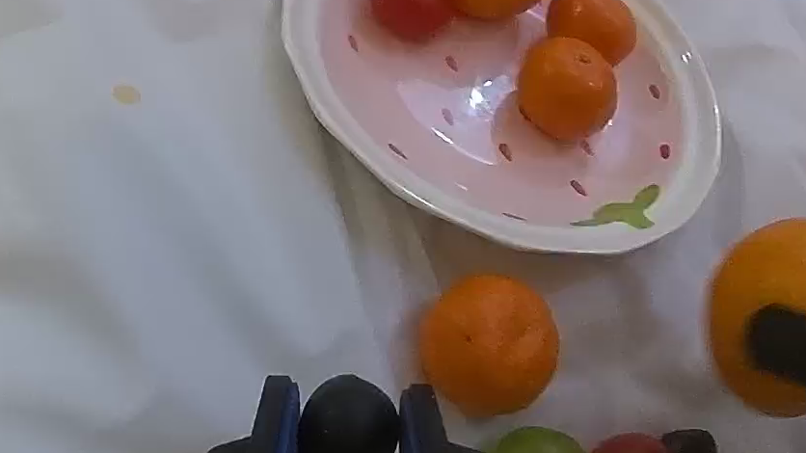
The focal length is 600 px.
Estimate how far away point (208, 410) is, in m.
0.164
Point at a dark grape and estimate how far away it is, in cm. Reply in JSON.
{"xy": [348, 432], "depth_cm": 11.1}
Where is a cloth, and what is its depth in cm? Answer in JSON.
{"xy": [73, 172], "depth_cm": 17.8}
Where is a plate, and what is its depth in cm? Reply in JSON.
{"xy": [675, 213], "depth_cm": 20.4}
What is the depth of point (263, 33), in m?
0.218
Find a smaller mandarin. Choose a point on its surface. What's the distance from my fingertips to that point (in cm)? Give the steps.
Where the fingertips would meet: at (344, 404), depth: about 13.1 cm
Smaller mandarin: at (490, 342), depth: about 16.8 cm
Ahead = object depth - fingertip depth = 16.8 - 13.1 = 3.7 cm
Right of the fingertips: about 4.2 cm
Down from the fingertips: about -0.8 cm
Straight-line distance = sqrt(ahead^2 + right^2 + down^2) = sqrt(3.7^2 + 4.2^2 + (-0.8)^2) = 5.7 cm
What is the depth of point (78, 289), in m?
0.166
